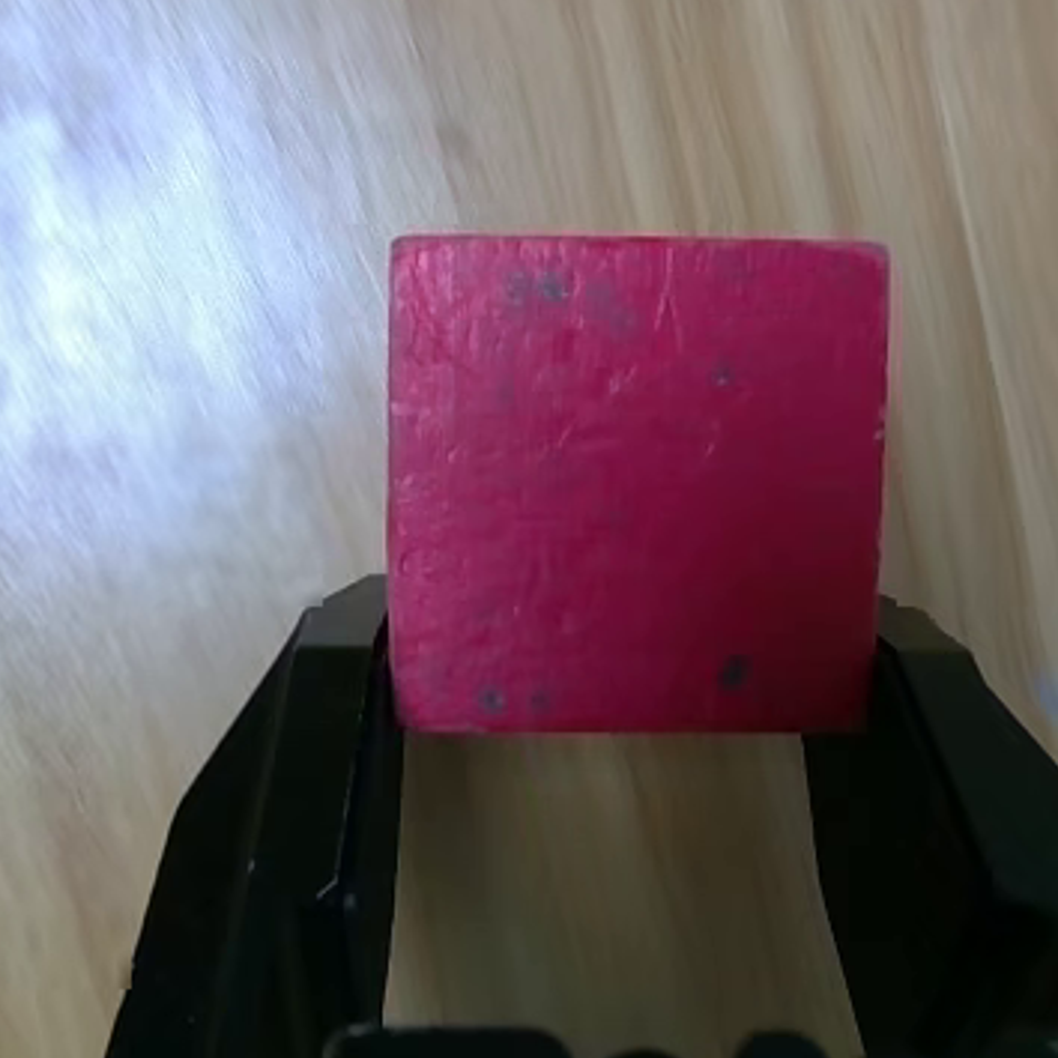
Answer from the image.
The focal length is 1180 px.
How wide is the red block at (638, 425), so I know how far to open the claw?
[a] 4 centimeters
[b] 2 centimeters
[a]
